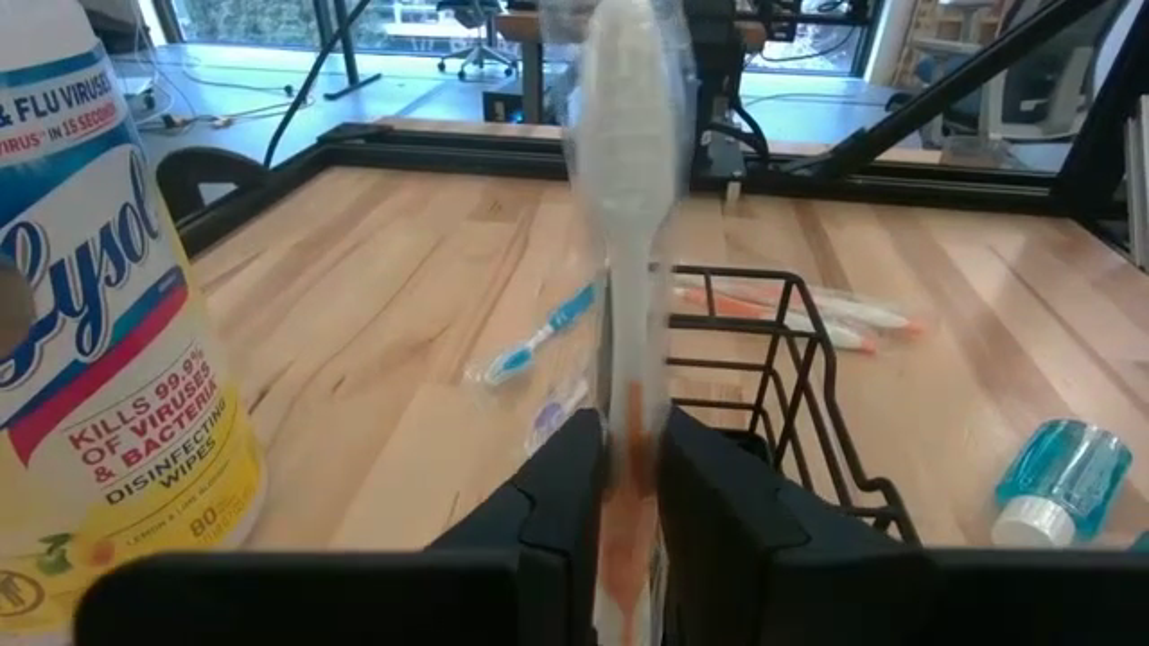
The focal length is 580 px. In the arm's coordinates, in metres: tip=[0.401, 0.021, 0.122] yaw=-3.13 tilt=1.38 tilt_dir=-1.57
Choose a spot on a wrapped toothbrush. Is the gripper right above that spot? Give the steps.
Wrapped toothbrush: pixel (627, 214)
Where the gripper would land: (631, 430)
Offset right in the picture: about -0.003 m
Offset up in the picture: about 0.010 m
Picture right, in the arm's axes = (cos(yaw), sin(yaw)) = (cos(-3.13), sin(-3.13)) = (-1.000, -0.012)
Picture up, in the arm's axes = (-sin(yaw), cos(yaw)) = (0.012, -1.000)
Move = offset right * picture right + offset up * picture up = -0.003 * (-1.000, -0.012) + 0.010 * (0.012, -1.000) = (0.003, -0.010) m
Target = tip + move = (0.401, 0.021) + (0.003, -0.010) = (0.404, 0.011) m
Distance to move = sqrt(0.003^2 + (-0.010)^2) = 0.010 m
Lined up (within 0.02 m)? 0.010 < 0.02, so yes
